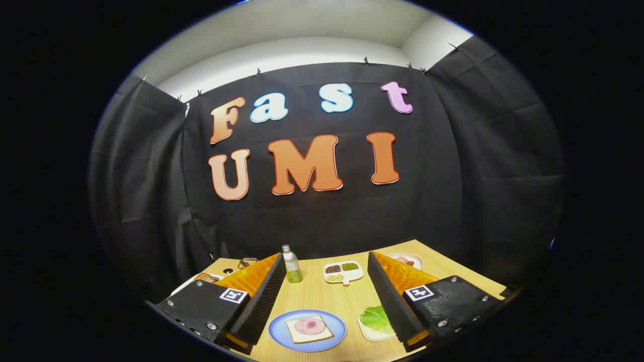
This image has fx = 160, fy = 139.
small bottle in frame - yes
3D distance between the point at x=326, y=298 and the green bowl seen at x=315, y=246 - not visible
